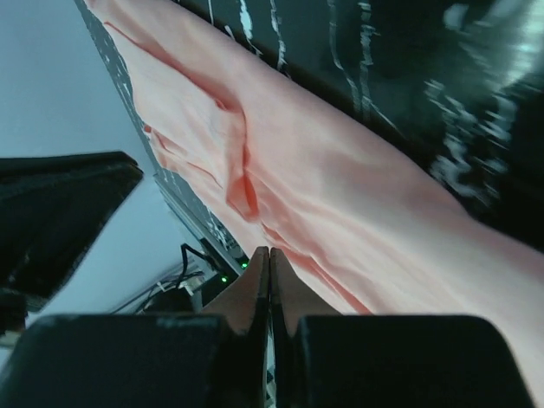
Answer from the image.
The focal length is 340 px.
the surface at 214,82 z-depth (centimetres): 20.3
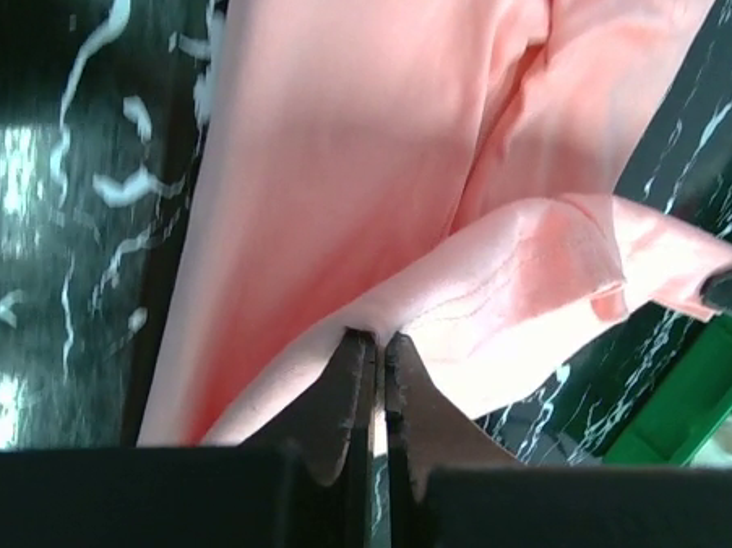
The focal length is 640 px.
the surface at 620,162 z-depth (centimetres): 29.3
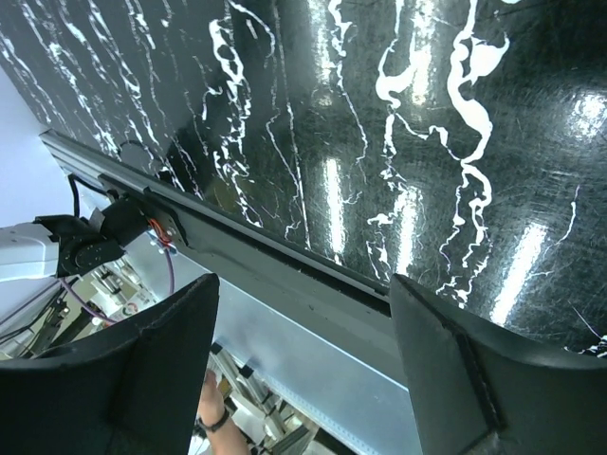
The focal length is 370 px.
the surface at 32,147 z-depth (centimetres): 70.3
